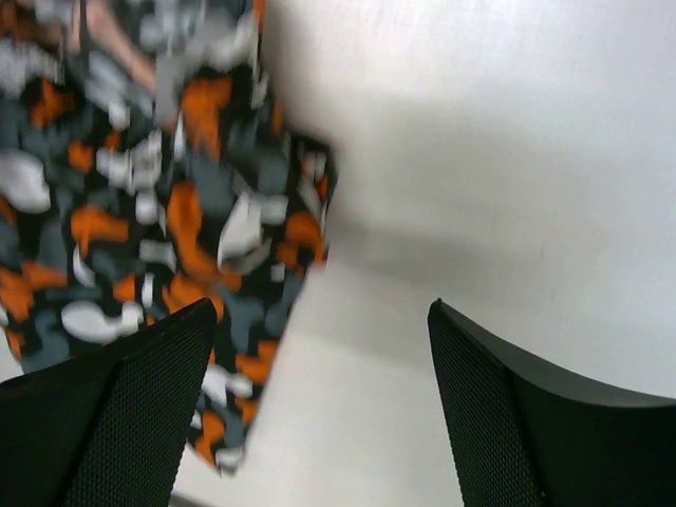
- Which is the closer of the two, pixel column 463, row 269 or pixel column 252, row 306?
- Pixel column 463, row 269
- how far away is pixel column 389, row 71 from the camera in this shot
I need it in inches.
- 8.1 inches
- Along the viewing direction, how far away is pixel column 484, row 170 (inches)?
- 8.4 inches
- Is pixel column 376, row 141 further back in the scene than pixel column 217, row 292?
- No
